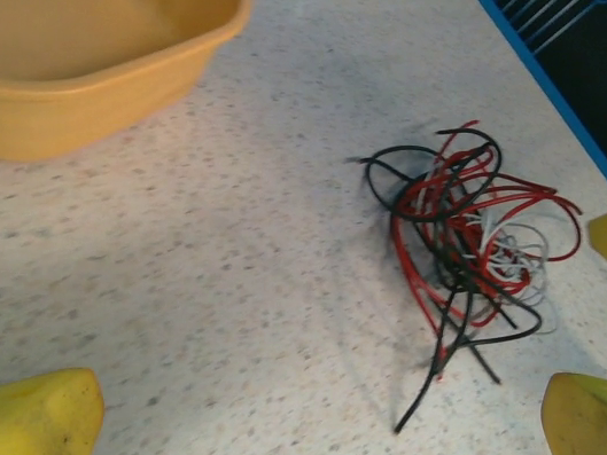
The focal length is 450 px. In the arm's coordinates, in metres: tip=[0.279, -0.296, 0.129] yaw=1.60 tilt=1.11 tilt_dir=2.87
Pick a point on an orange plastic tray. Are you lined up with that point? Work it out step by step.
Orange plastic tray: pixel (68, 49)
Spot straight below the gripper: (173, 446)
Offset right in the image ≈ -0.089 m
Offset up in the image ≈ 0.180 m
Image right, in the arm's axes = (cos(yaw), sin(yaw)) = (cos(1.60), sin(1.60)) = (-0.029, 1.000)
Image up, in the arm's axes = (-sin(yaw), cos(yaw)) = (-1.000, -0.029)
Move = offset right * image right + offset up * image up = -0.089 * (-0.029, 1.000) + 0.180 * (-1.000, -0.029) = (-0.177, -0.094) m
New position = tip + move = (0.279, -0.296) + (-0.177, -0.094) = (0.102, -0.390) m
Length of the move = sqrt((-0.177)^2 + (-0.094)^2) = 0.200 m
Lined up (within 0.02 m)? 0.200 >= 0.02, so no
